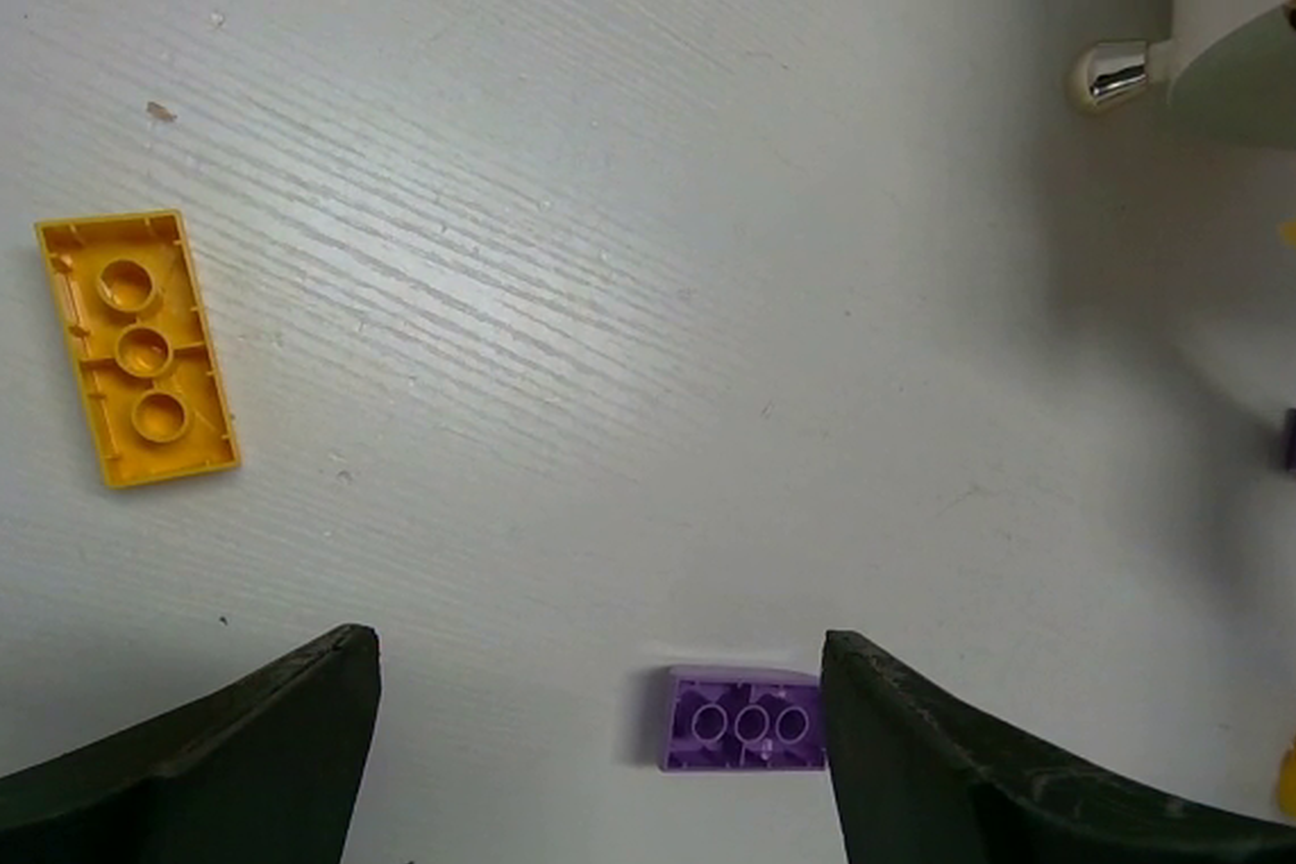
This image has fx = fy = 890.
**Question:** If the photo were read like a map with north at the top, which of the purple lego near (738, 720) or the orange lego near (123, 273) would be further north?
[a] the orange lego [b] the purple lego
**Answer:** a

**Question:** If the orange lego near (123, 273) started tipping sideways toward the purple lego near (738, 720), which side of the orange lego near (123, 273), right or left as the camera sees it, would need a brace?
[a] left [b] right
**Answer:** b

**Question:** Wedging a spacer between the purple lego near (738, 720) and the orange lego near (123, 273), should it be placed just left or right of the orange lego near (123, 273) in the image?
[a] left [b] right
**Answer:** b

